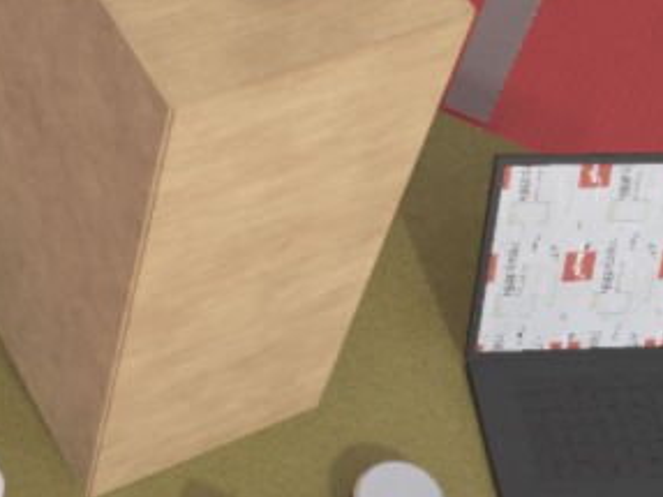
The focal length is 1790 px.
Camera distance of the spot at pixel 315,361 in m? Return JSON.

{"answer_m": 1.60}

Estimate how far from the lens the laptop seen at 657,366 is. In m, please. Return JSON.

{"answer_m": 1.78}

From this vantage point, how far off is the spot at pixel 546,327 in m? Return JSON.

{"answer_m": 1.75}

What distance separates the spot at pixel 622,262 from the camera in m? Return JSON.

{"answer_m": 1.73}

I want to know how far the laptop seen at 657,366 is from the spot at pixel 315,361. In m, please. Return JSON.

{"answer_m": 0.38}

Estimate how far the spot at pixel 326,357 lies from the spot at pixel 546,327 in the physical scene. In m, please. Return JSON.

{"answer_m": 0.25}

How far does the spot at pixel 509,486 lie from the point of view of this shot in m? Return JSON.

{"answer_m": 1.67}

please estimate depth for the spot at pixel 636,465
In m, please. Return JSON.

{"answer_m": 1.71}

